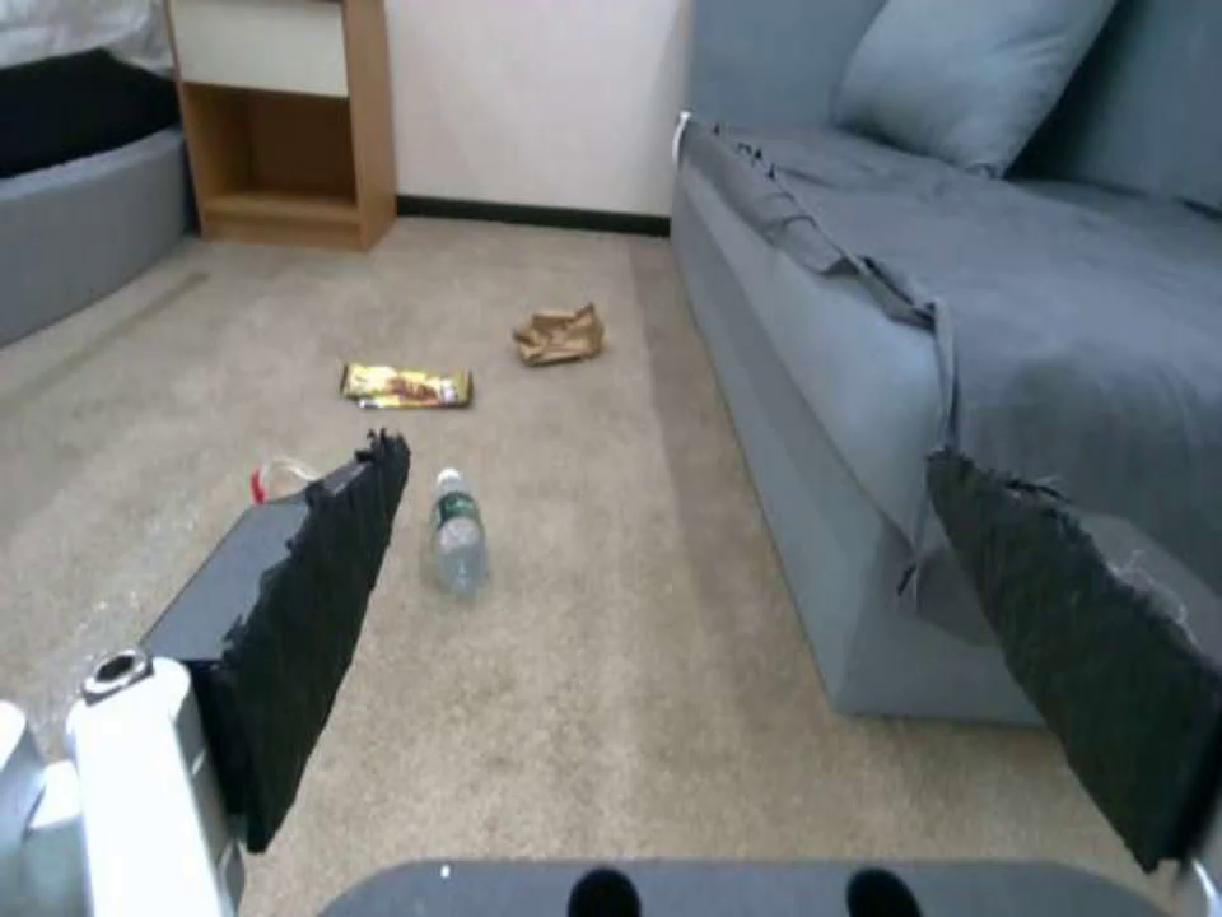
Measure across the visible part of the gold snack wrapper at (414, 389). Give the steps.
Physical size ≈ 20.9 cm
Opposite edges: (341, 384), (472, 393)
Size in the image = sqrt((472 - 341)^2 + (393 - 384)^2) = 131 px
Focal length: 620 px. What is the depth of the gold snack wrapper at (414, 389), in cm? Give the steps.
Distance = focal length * physical size / size in the image = 620 * 20.9 / 131 = 98.9 cm
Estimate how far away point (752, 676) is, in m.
0.645
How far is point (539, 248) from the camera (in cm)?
169.0
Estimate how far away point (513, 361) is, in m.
1.156
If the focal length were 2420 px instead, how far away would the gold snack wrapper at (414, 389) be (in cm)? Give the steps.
Distance = focal length * physical size / size in the image = 2420 * 20.9 / 131 = 386.1 cm
